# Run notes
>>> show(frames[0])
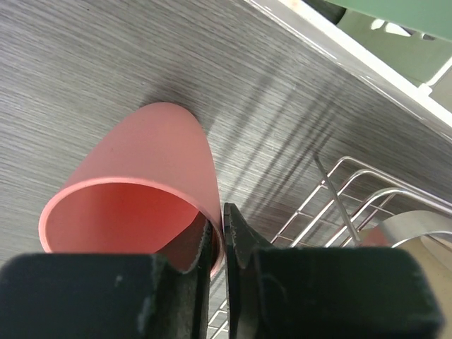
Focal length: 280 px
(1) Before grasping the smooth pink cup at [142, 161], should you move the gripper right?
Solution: No.
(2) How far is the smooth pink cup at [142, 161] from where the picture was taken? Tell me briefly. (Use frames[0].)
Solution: The camera is 4.2 in from the smooth pink cup at [142, 161].
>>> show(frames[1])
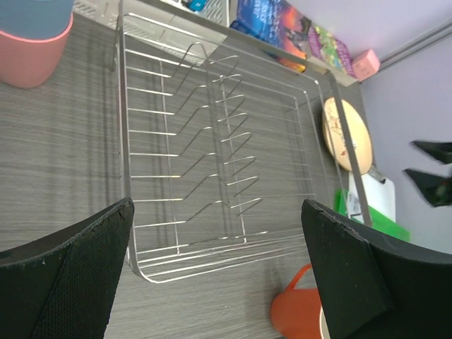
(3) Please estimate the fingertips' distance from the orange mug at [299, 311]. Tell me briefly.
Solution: 11.9 in from the fingertips.
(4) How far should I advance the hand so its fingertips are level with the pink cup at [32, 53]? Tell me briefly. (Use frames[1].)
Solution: I'd say 6.1 in.
